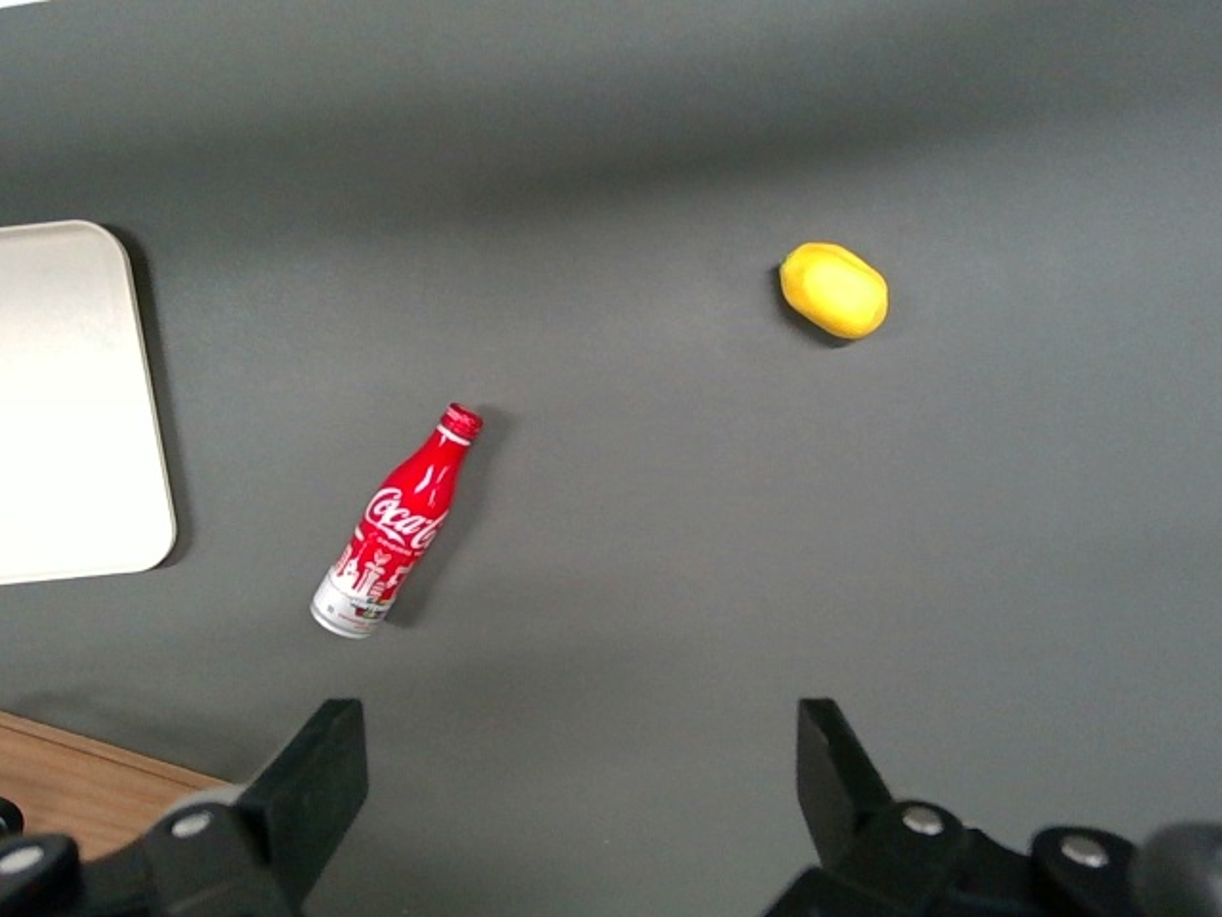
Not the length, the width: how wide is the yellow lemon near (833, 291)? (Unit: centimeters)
About 5.6 cm
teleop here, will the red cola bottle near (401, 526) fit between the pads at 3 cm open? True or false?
False
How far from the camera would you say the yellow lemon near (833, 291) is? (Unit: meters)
About 0.514 m
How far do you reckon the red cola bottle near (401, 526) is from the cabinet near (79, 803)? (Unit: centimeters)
About 31.5 cm
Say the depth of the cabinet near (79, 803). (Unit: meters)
About 0.535 m
